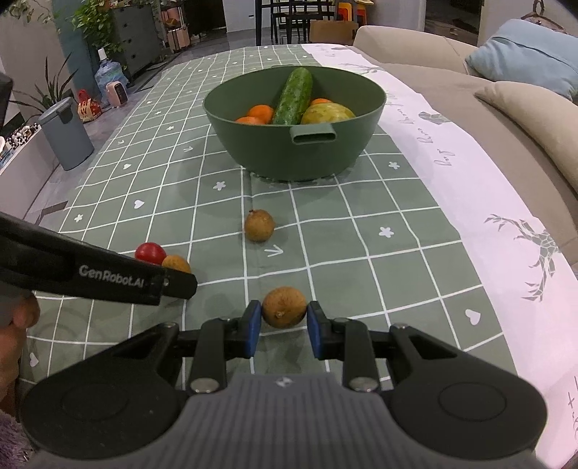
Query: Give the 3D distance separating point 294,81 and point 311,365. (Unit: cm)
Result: 31.0
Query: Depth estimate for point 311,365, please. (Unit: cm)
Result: 16.2
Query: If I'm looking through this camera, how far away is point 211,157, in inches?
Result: 12.4
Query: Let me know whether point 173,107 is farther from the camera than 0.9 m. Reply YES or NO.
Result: NO
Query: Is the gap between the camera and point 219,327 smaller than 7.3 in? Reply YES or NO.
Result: YES
